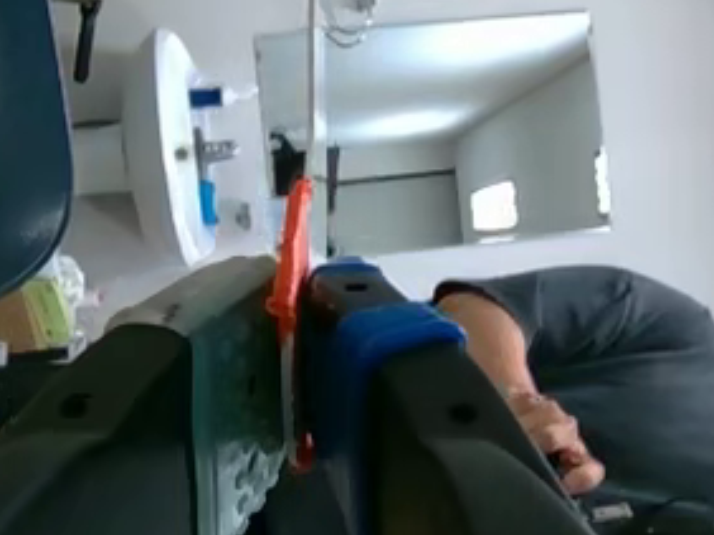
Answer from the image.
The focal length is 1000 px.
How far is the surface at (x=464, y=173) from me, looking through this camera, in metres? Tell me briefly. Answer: Depth: 2.95 metres.
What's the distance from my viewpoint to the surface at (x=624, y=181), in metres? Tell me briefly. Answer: That's 2.74 metres.
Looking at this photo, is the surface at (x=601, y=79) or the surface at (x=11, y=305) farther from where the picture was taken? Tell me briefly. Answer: The surface at (x=601, y=79) is the farther one.
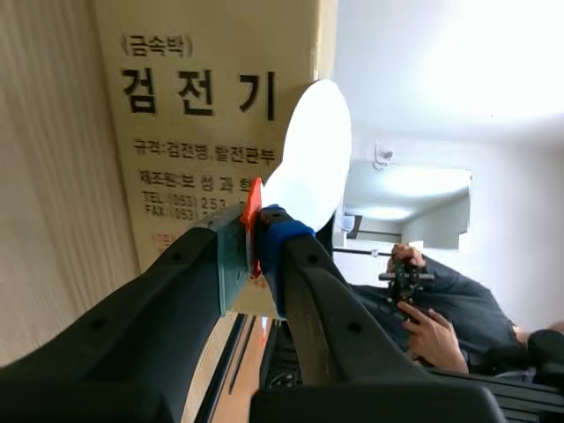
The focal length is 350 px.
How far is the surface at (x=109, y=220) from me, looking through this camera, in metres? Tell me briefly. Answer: Depth: 0.18 metres.
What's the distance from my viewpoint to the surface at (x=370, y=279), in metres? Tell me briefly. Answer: That's 2.55 metres.
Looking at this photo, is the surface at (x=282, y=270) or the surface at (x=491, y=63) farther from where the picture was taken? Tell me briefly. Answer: The surface at (x=491, y=63) is the farther one.
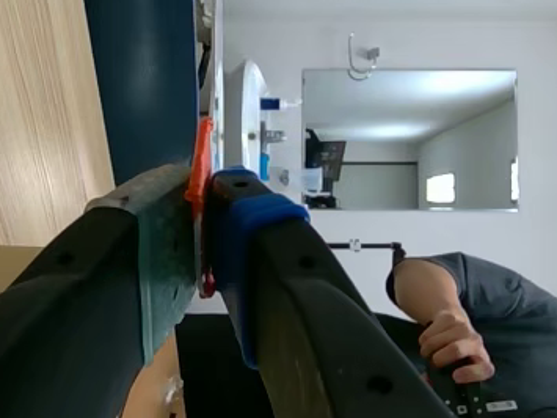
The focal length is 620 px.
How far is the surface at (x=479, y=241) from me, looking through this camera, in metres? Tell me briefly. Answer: Depth: 2.68 metres.
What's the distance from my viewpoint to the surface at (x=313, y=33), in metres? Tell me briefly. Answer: That's 2.73 metres.
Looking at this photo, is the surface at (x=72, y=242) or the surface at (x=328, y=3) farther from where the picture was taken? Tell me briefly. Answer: The surface at (x=328, y=3) is the farther one.
